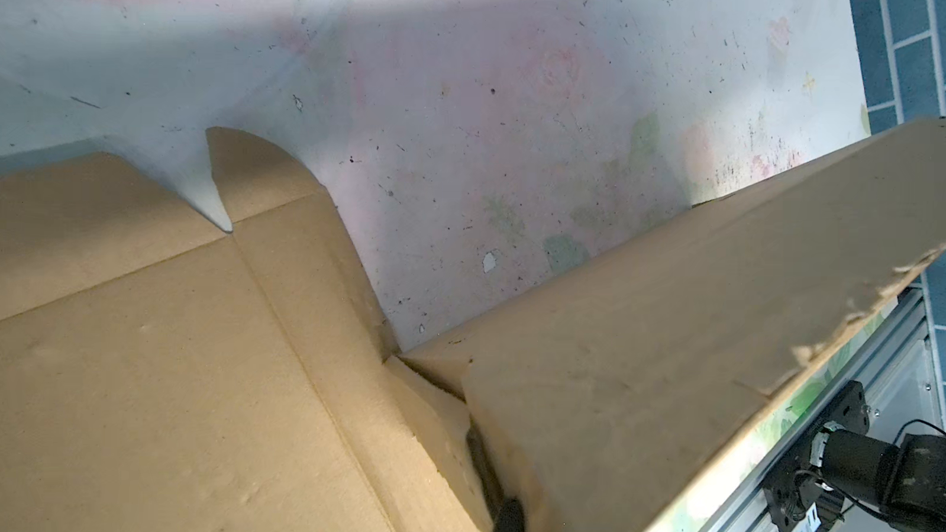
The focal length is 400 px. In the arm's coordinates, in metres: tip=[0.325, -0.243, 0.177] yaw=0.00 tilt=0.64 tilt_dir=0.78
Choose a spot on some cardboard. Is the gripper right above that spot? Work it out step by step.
Cardboard: at (199, 461)
Going straight down, the gripper lands at: (483, 479)
Offset right in the image: about -0.090 m
Offset up in the image: about -0.033 m (as if seen from straight overhead; perspective puts the point's pixel above the landing spot)
Image right, in the arm's axes = (cos(yaw), sin(yaw)) = (cos(0.00), sin(0.00)) = (1.000, 0.000)
Image up, in the arm's axes = (-sin(yaw), cos(yaw)) = (0.000, 1.000)
Move = offset right * image right + offset up * image up = -0.090 * (1.000, 0.000) + (-0.033) * (0.000, 1.000) = (-0.090, -0.033) m
Target = tip + move = (0.325, -0.243) + (-0.090, -0.033) = (0.235, -0.276) m
Distance to move = sqrt((-0.090)^2 + (-0.033)^2) = 0.096 m
Lined up (within 0.02 m)? 0.096 >= 0.02, so no
